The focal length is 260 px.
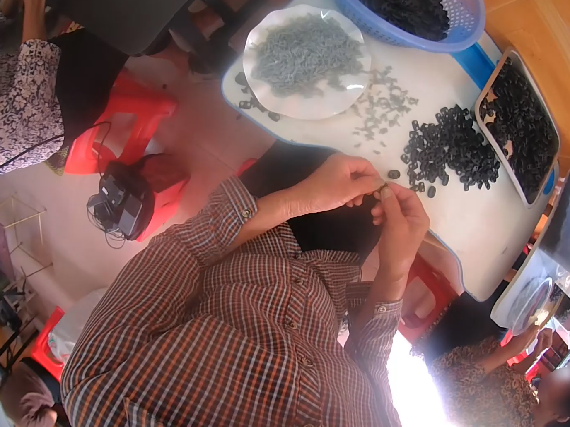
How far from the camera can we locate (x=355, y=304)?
1.499 ft

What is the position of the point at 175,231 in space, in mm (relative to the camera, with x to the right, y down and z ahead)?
(-160, 26, 349)

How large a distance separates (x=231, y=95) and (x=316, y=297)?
13.04 inches

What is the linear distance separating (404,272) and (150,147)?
113.8 cm

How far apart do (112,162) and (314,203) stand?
717 millimetres

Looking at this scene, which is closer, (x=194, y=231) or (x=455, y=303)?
(x=194, y=231)

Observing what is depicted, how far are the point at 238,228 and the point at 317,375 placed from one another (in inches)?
8.55

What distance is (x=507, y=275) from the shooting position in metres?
0.504

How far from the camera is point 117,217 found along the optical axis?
679mm

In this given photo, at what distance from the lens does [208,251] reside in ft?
1.160

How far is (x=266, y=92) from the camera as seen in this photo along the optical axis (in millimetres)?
340

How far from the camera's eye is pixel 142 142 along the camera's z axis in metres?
0.810

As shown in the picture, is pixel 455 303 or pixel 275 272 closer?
pixel 275 272

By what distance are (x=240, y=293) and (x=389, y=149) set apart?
321 mm

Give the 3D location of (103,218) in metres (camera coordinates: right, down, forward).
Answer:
(-0.597, 0.021, 0.681)

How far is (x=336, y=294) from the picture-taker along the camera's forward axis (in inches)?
17.03

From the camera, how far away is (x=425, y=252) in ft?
4.019

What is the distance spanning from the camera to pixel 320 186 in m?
0.324

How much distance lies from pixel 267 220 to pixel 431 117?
335 millimetres

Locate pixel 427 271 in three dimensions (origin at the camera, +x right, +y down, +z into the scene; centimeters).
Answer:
(68.3, 28.5, 107.4)
